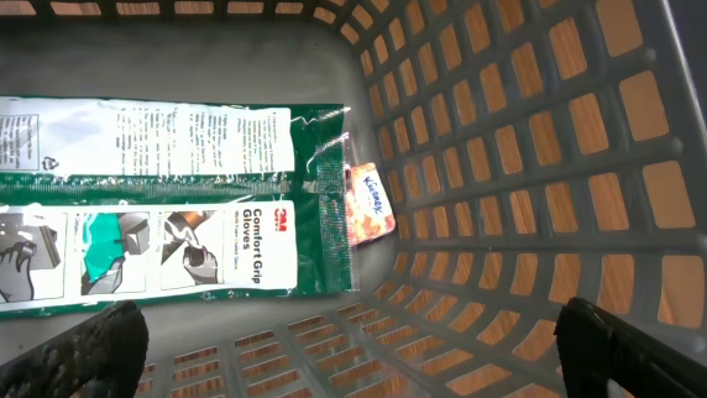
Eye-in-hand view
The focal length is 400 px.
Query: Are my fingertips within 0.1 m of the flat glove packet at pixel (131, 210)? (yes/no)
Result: No
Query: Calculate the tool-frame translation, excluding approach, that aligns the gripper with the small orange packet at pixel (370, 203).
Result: Right by 11 mm / down by 72 mm.
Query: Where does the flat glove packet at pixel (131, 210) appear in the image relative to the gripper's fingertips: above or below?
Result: Above.
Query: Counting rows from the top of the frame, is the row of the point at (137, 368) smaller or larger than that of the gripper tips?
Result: Larger.
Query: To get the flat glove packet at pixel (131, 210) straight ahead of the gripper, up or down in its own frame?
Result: Down.
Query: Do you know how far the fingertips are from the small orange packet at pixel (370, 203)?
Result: Approximately 202 mm.
